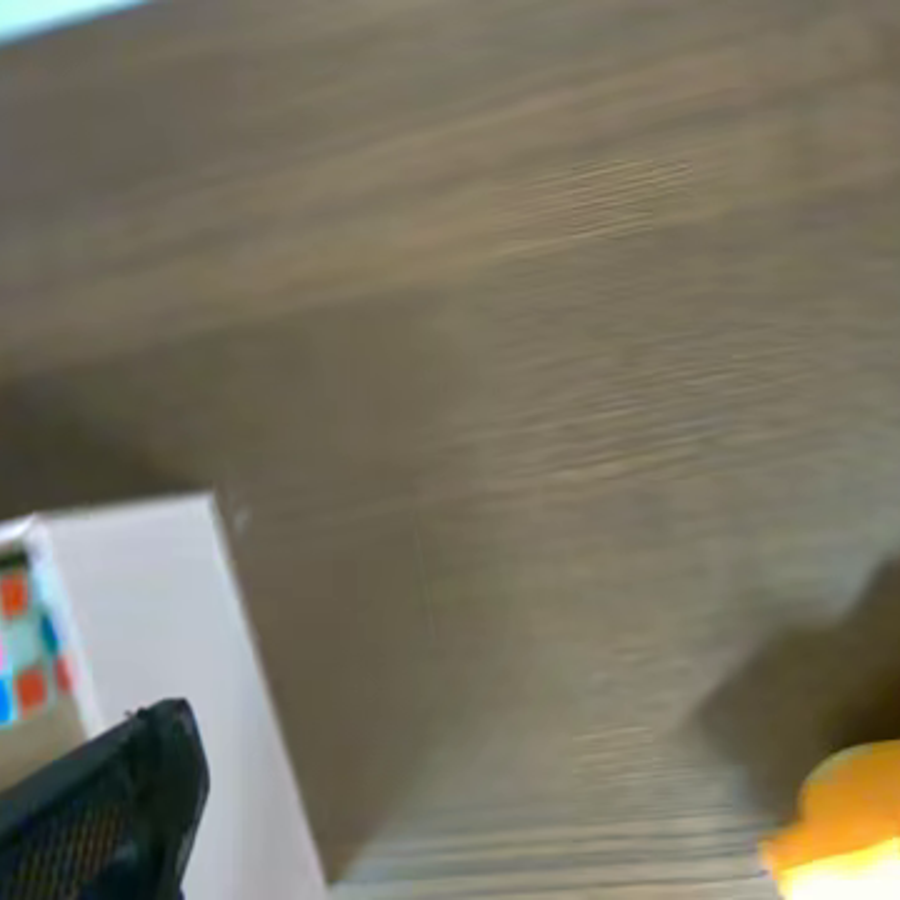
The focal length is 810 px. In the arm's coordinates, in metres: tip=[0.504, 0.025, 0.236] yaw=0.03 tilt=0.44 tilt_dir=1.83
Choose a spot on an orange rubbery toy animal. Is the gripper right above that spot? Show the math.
Orange rubbery toy animal: at (881, 838)
Spot straight below the gripper: (630, 528)
Offset right in the image ≈ 0.086 m
Offset up in the image ≈ -0.096 m
Image right, in the arm's axes = (cos(yaw), sin(yaw)) = (cos(0.03), sin(0.03)) = (1.000, 0.030)
Image up, in the arm's axes = (-sin(yaw), cos(yaw)) = (-0.030, 1.000)
Move = offset right × image right + offset up × image up = 0.086 × (1.000, 0.030) + (-0.096) × (-0.030, 1.000) = (0.089, -0.093) m
New position = tip + move = (0.504, 0.025) + (0.089, -0.093) = (0.593, -0.068) m
Length of the move = √(0.089² + (-0.093)²) = 0.129 m
Lined up (within 0.02 m)? 0.129 ≥ 0.02, so no
